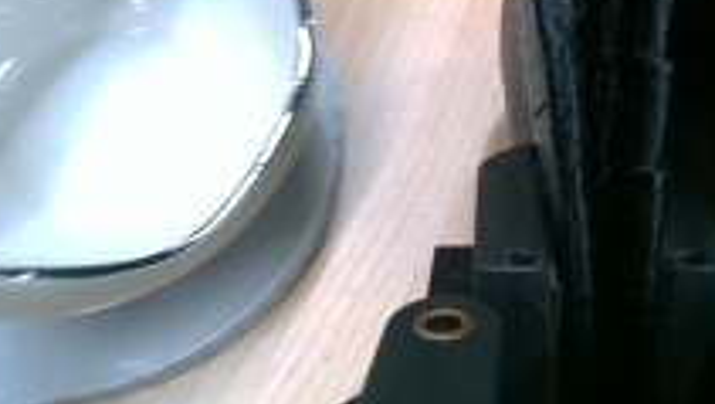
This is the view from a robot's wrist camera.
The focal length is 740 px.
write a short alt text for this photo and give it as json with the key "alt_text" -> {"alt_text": "a shiny white bowl with a dark rim on a pale grey round base, on a light wood surface beside a black gripper"}
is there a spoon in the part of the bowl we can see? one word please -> no
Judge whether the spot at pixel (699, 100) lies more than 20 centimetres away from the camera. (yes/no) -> No.
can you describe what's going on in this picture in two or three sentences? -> a glossy white bowl with a dark, shiny rim sits on a round, pale grey base at the left, on a light wood-grain surface. black gripper parts fill the right side, including a piece with a brass-coloured ring around a hole. the image is a bit blurry and the inside of the bowl is very bright.
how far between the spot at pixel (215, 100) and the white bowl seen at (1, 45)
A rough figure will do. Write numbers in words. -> Six centimetres.
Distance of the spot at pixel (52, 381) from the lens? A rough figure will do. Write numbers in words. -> Twenty-three centimetres.
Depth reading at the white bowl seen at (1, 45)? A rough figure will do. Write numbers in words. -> Twenty-five centimetres.
